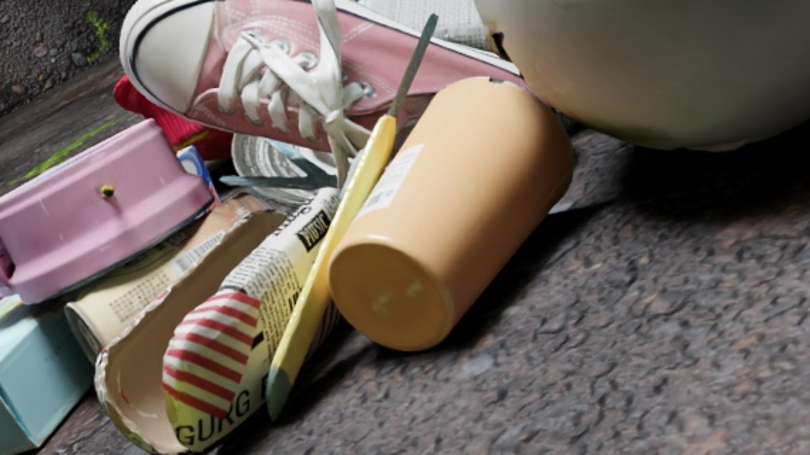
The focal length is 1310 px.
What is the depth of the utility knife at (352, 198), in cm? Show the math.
Edges: (435, 16), (270, 420)
True size across the line of sight ≈ 19.8 cm
Size in the image = √((435 − 270)² + (420 − 16)²) = 436 px
Depth = focal length × true size ÷ size in the image = 1310 × 19.8 ÷ 436 = 59.5 cm
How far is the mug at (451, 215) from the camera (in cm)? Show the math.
Edges: (537, 98), (351, 325)
True size across the line of sight ≈ 13.1 cm
Size in the image = √((537 − 351)² + (325 − 98)²) = 293 px
Depth = focal length × true size ÷ size in the image = 1310 × 13.1 ÷ 293 = 58.6 cm
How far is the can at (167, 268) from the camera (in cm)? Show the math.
Edges: (78, 345), (246, 194)
True size across the line of sight ≈ 12.0 cm
Size in the image = √((246 − 78)² + (345 − 194)²) = 226 px
Depth = focal length × true size ÷ size in the image = 1310 × 12.0 ÷ 226 = 69.6 cm
